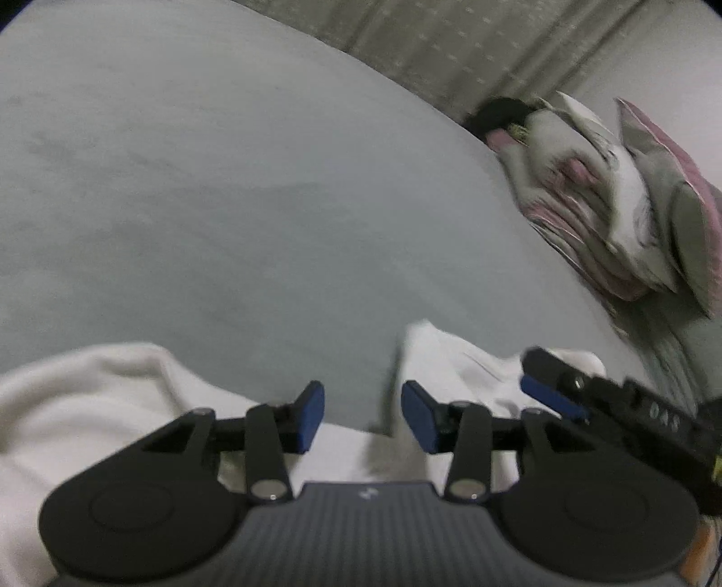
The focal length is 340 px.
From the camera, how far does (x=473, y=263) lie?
0.379 m

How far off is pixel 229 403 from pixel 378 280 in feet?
0.494

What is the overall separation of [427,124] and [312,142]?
571 millimetres

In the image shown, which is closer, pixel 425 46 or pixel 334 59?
pixel 334 59

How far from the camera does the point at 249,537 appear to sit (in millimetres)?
45

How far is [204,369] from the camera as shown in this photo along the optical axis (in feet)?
0.455

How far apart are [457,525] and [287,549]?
0.096ft

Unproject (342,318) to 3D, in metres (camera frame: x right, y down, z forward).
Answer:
(-0.016, 0.005, 0.209)

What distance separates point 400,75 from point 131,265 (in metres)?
2.237

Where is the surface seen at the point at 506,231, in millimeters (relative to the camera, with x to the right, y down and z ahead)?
(249, -141, 557)

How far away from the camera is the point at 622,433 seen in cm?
12.9

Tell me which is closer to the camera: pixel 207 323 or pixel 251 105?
pixel 207 323

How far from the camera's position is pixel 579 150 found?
2.139ft

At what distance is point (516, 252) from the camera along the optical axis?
52.1 centimetres

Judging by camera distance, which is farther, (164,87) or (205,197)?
(164,87)

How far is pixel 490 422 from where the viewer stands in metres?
0.091

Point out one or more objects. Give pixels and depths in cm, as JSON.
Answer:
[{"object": "pale grey bed sheet", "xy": [226, 203], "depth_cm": 20.8}]

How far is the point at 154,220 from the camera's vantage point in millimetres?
166
